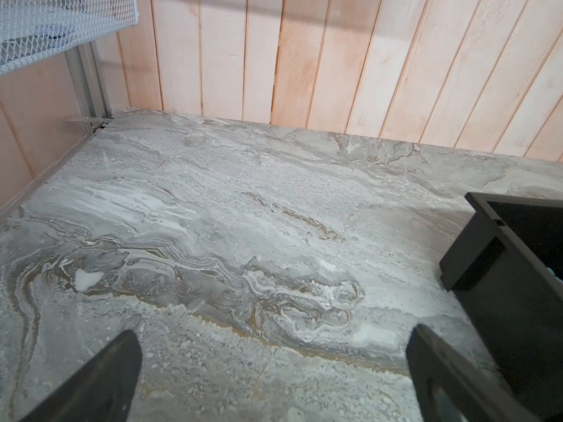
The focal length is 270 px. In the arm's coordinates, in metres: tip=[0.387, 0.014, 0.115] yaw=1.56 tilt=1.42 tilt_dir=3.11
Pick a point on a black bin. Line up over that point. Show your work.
Black bin: at (524, 314)
Spot straight below the gripper: below the picture
Offset right in the picture ≈ 0.174 m
Offset up in the picture ≈ 0.052 m
Picture right, in the arm's axes = (cos(yaw), sin(yaw)) = (cos(1.56), sin(1.56)) = (0.011, 1.000)
Picture up, in the arm's axes = (-sin(yaw), cos(yaw)) = (-1.000, 0.011)
Move = offset right · picture right + offset up · picture up = 0.174 · (0.011, 1.000) + 0.052 · (-1.000, 0.011) = (-0.050, 0.175) m
Goal = tip + move = (0.387, 0.014) + (-0.050, 0.175) = (0.337, 0.189) m
Length of the move = √((-0.050)² + 0.175²) = 0.182 m
Lined up before the move (within 0.02 m)? 0.182 ≥ 0.02, so no
